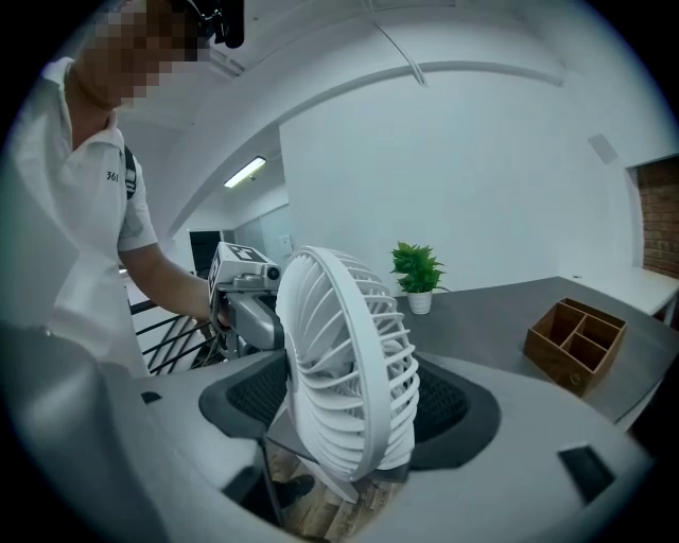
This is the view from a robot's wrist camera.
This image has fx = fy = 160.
- Find the distance between the point at column 223, row 266 and the camera. (in centimetres) Just the number.
= 16.1
- Depth reading at the point at column 358, row 173? (in centimetres) Just the number.
= 82.9
- Give the depth of the point at column 214, row 286 relative to the camera. (in centimetres) Just the number.
= 16.0
- If I'm looking through this camera, how far away is the point at column 260, row 184? (in centimetres) Just the number.
= 325.3
- I'd like to know the distance between the point at column 260, row 184 and the point at column 214, row 286. (in centimetres) Just the number.
= 416.5
- whats closer to the camera the point at column 467, row 217 or the point at column 342, row 146
= point at column 467, row 217
